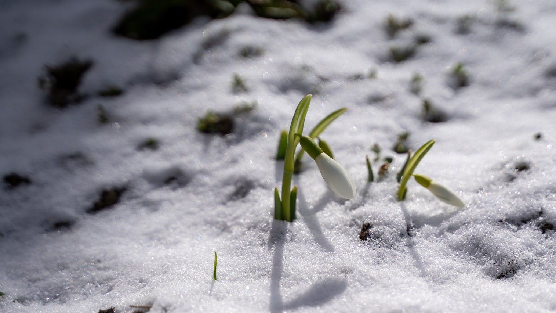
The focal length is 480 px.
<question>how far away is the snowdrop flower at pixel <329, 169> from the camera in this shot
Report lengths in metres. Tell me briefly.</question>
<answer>It's roughly 0.241 metres from the lens.</answer>
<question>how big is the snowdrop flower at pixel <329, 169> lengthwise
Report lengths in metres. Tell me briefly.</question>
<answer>I'd put the snowdrop flower at pixel <329, 169> at 0.040 metres.</answer>
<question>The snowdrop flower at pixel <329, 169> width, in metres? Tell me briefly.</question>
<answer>Probably around 0.011 metres.</answer>
